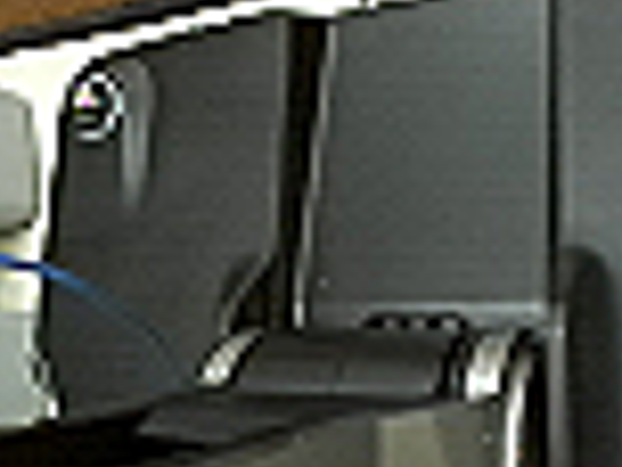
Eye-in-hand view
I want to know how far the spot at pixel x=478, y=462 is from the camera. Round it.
Around 32 cm

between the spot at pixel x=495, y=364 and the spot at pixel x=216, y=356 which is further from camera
The spot at pixel x=216, y=356

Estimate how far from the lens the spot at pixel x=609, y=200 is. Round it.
Around 40 cm

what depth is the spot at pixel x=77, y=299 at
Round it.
Around 59 cm

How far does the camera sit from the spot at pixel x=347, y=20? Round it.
Around 56 cm

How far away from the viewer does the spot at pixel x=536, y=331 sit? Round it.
Around 36 cm

